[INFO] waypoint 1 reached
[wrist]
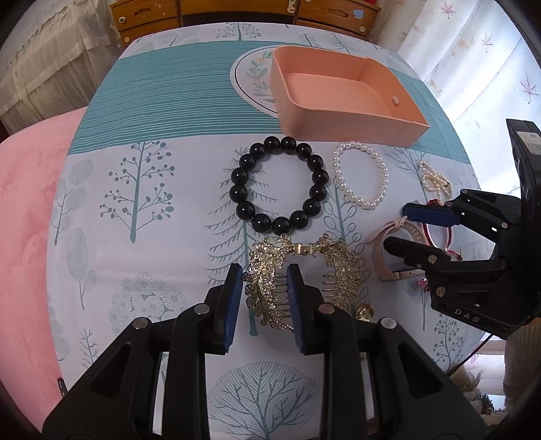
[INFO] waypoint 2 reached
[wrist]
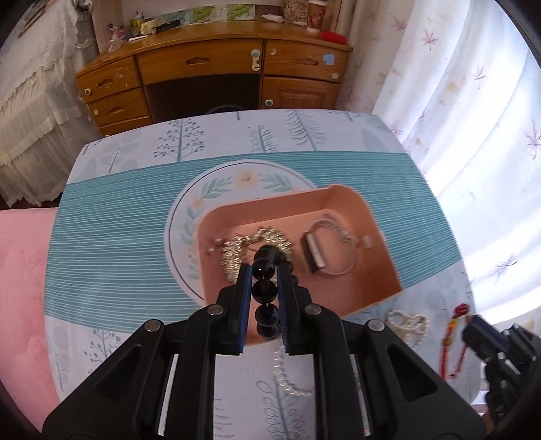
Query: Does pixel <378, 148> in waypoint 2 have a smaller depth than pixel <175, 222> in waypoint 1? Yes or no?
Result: no
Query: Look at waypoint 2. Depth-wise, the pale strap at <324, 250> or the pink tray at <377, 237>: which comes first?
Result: the pink tray
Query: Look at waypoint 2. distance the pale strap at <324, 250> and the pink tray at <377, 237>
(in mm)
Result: 68 mm
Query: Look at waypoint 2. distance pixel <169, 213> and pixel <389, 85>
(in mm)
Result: 698 mm
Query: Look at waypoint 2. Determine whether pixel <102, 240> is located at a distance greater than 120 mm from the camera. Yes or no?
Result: yes
